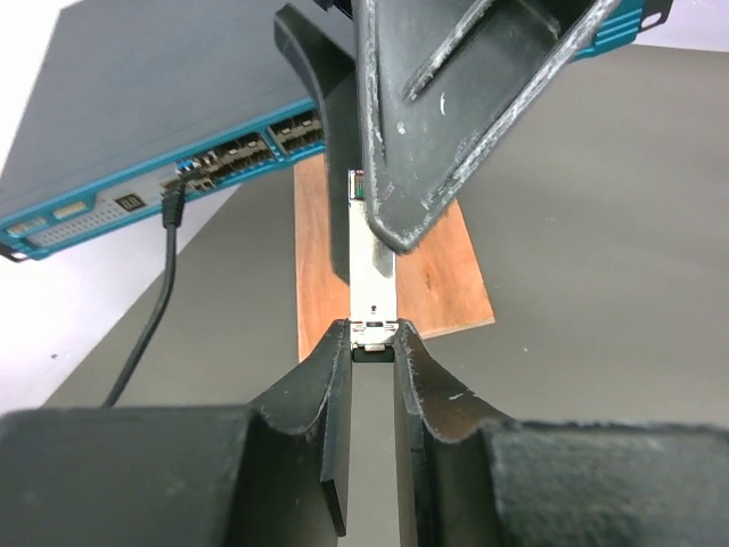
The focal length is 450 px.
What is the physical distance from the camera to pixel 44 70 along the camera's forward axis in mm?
389

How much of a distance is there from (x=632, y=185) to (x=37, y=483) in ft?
1.987

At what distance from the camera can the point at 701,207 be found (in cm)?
48.4

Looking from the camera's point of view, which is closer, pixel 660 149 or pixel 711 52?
pixel 660 149

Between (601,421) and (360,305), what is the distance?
36.6cm

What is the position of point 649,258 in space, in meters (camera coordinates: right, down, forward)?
(0.298, -0.017, 0.469)

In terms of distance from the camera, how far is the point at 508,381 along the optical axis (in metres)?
0.443

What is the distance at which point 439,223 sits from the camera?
55.6 cm

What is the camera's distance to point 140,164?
0.283m

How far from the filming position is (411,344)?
118 mm

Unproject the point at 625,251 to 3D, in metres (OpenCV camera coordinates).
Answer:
(0.278, -0.025, 0.481)

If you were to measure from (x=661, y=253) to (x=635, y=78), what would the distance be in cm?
29.4

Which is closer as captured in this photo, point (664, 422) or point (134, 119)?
point (134, 119)

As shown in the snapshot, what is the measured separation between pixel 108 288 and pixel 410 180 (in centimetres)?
62.5

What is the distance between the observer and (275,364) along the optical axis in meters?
0.524

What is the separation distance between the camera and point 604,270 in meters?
0.476

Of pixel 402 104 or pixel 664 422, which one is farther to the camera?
pixel 664 422

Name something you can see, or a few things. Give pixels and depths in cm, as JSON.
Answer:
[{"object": "wooden board", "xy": [439, 275], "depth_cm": 51.7}, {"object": "network switch", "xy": [137, 80], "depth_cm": 33.5}, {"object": "plug", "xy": [172, 205], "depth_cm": 28.9}, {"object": "grey table", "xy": [592, 228], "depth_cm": 50.6}]
